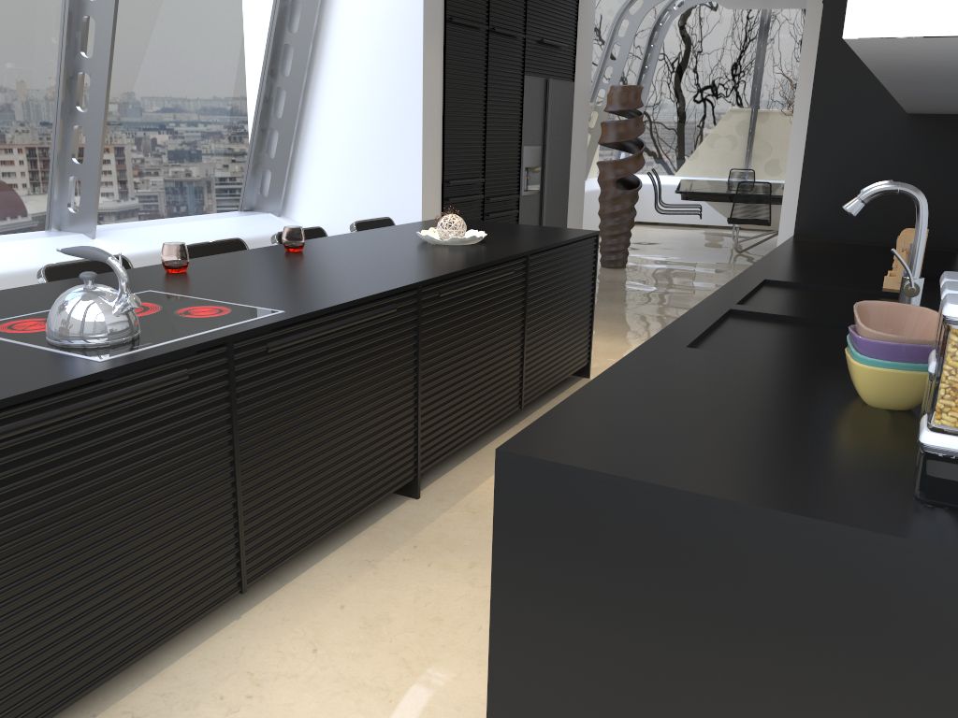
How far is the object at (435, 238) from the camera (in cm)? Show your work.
Edge pixels: (417, 234), (484, 238)
Physical span: about 32.6 cm
Span in the image = sqrt((484 - 417)^2 + (238 - 234)^2) = 67 px
Focal length: about 830 px
Distance = focal length * physical span / span in the image = 830 * 32.6 / 67 = 403.9 cm
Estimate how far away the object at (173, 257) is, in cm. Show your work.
Edge pixels: (175, 241), (175, 273)
Physical span: about 11.6 cm
Span in the image = 273 - 241 = 32 px
Distance = focal length * physical span / span in the image = 830 * 11.6 / 32 = 300.9 cm
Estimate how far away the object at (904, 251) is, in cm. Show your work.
Edge pixels: (908, 228), (896, 277)
Physical span: about 20.2 cm
Span in the image = sqrt((908 - 896)^2 + (277 - 228)^2) = 50 px
Distance = focal length * physical span / span in the image = 830 * 20.2 / 50 = 335.3 cm
